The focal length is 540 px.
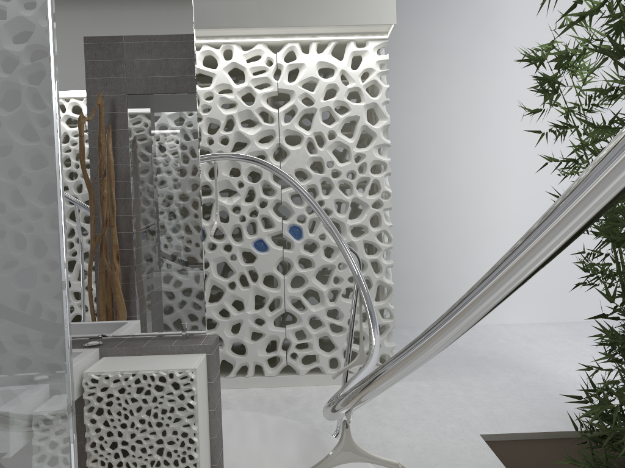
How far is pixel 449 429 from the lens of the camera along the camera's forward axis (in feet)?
12.8

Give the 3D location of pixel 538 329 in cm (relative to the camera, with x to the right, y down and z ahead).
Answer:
(288, 122, 690)

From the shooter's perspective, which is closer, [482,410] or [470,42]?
[482,410]

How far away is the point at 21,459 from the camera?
826 mm

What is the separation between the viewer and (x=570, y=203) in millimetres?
749

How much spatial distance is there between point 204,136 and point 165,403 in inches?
120

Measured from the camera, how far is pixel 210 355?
2.53 m

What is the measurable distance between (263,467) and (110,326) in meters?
1.22

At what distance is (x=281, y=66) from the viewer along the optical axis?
190 inches

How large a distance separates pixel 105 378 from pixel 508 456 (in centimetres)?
265

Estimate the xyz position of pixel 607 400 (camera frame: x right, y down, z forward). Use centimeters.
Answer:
(117, 66, 215)

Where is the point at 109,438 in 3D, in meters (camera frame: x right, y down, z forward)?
(-0.85, 0.86, 2.28)

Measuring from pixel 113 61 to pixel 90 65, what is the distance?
0.11 meters

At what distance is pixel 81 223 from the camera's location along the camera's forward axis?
8.59 feet

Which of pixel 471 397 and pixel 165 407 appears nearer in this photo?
pixel 165 407

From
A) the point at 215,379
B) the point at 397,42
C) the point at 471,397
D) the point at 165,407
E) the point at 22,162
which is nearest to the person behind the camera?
the point at 22,162

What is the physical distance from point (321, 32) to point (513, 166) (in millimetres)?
3659

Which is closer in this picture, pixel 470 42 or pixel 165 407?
pixel 165 407

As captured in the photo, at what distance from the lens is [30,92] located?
2.92 feet

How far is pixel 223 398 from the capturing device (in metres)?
4.68

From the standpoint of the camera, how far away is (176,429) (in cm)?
228

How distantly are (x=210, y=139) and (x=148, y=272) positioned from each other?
277 cm

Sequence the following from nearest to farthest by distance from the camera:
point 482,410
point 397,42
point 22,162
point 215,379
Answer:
point 22,162
point 215,379
point 482,410
point 397,42
